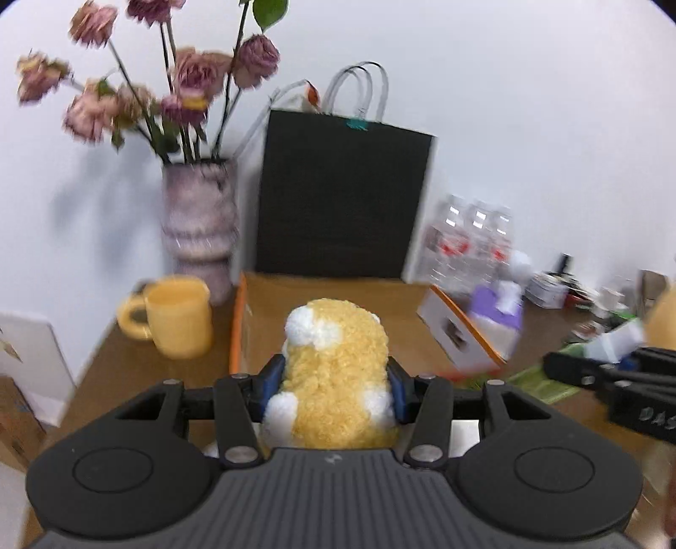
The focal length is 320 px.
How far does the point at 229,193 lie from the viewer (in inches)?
17.49

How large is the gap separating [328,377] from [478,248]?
0.593 meters

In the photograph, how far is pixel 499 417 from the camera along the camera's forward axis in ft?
0.228

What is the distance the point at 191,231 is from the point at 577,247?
0.961 metres

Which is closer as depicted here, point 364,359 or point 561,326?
point 364,359

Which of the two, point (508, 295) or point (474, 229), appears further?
point (474, 229)

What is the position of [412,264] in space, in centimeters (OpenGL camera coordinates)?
(16.6, 4.4, -66.3)

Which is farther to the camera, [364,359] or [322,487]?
[364,359]

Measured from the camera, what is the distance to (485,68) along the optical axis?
1.542 feet

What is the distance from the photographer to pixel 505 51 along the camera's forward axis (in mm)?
450

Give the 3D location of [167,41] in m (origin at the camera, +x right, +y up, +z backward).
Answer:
(-0.290, 0.422, -0.366)

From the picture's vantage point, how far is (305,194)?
0.442 m

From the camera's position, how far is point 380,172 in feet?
1.451

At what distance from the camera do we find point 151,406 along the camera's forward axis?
7.9 cm

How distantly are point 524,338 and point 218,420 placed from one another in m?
0.635

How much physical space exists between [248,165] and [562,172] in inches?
28.51

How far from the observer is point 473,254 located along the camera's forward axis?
615 mm

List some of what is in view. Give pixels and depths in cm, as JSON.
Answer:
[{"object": "wooden table", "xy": [106, 363], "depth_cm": 33.9}, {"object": "yellow-and-white plush toy", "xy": [333, 371], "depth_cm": 11.1}]
